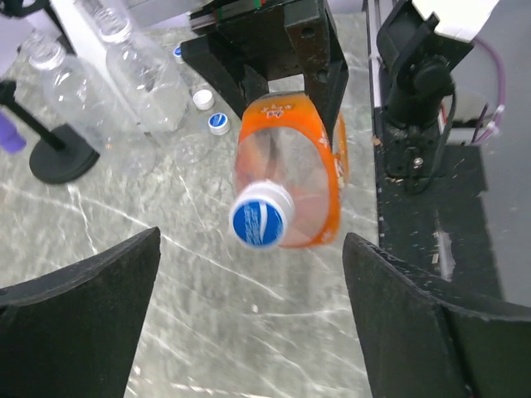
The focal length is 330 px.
Question: If the photo were read like a map with north at the top, which of the white cap seen at x=262, y=211 or the bottle seen at x=75, y=89 would be further north?
Answer: The bottle

Question: If both were identical tools, which would look smaller to this wrist camera, the bottle seen at x=75, y=89 or the white cap seen at x=262, y=211?
Answer: The bottle

Question: If the two objects switched spots, which would shift left in the camera's view, the white cap seen at x=262, y=211 or the bottle seen at x=75, y=89?
Answer: The white cap

Question: Suppose the bottle seen at x=75, y=89 and the white cap seen at x=262, y=211 were shifted, keeping their distances from the camera, so it looked straight through both. Which would be at the back, the bottle seen at x=75, y=89 or the white cap seen at x=262, y=211?
Answer: The bottle

Question: With the camera turned upside down around its lens axis, which side of the bottle seen at x=75, y=89 would the white cap seen at x=262, y=211 be on, left or right?
Answer: Left

